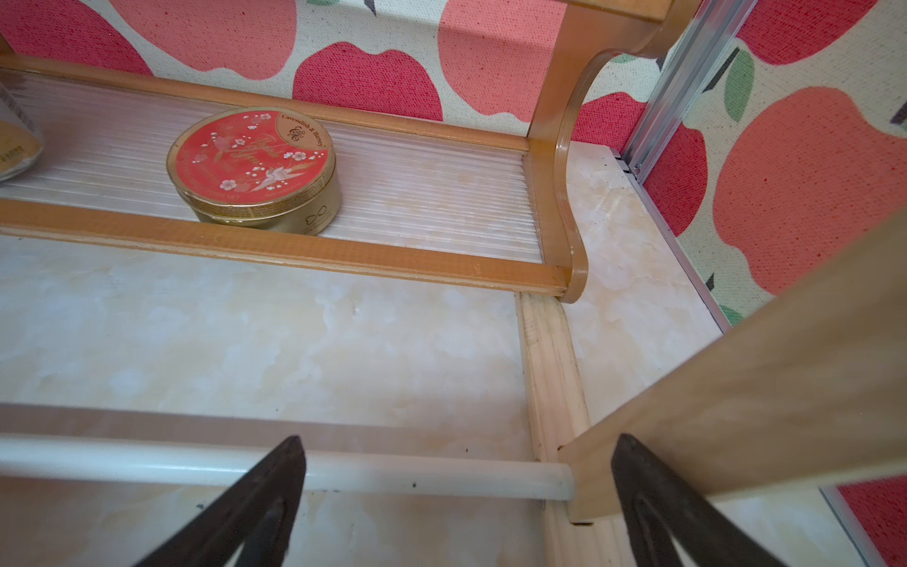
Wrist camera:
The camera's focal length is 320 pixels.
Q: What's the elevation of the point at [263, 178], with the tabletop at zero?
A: 4.0 cm
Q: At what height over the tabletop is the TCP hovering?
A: 7.3 cm
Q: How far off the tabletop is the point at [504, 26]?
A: 8.6 cm
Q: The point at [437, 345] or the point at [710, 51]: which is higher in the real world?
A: the point at [710, 51]
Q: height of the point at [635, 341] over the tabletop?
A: 0.0 cm
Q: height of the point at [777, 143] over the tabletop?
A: 7.7 cm
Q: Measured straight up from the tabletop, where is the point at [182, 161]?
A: 4.1 cm
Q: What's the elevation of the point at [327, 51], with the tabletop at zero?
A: 3.5 cm
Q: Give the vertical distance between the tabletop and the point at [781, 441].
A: 12.6 cm
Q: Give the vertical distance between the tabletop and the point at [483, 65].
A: 4.9 cm
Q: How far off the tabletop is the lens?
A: 17.7 cm
